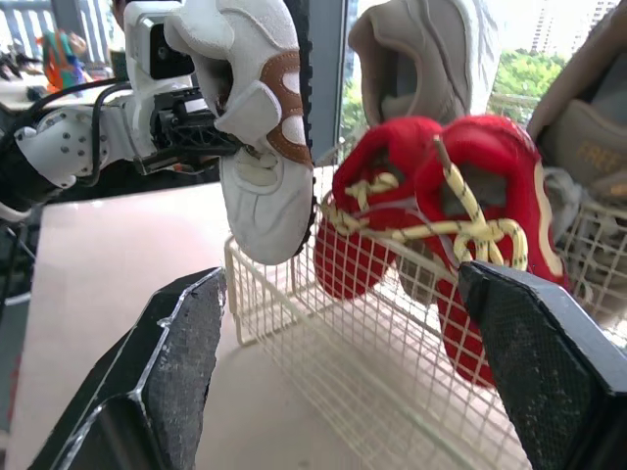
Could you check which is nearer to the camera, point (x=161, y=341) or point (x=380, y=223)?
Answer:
point (x=161, y=341)
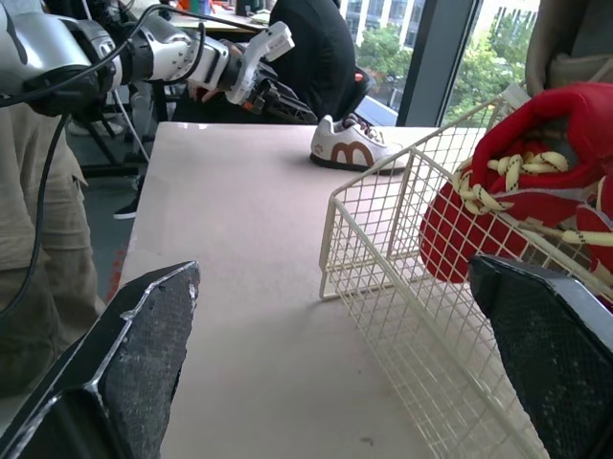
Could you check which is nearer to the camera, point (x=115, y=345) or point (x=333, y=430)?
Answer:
point (x=115, y=345)
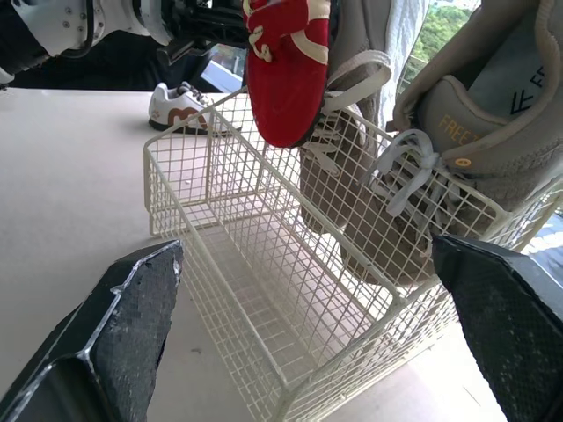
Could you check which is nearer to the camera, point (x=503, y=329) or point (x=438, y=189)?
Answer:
point (x=503, y=329)
